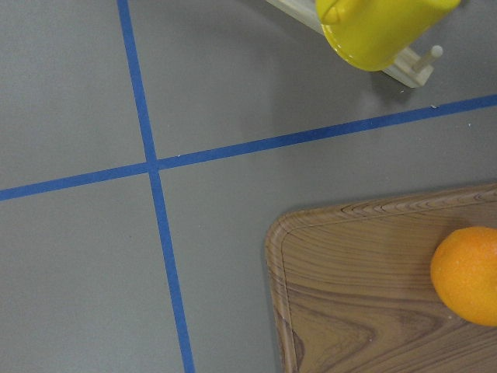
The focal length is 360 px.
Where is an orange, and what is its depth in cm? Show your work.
Position in the image: (463, 270)
Opposite edges: (463, 229), (463, 318)
Apparent size = 318 - 229 = 89 px
True size ≈ 6.8 cm
Distance = focal length * true size / apparent size = 360 * 6.8 / 89 = 27.5 cm
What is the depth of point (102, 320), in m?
0.348
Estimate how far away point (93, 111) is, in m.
0.346
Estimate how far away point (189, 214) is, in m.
0.343
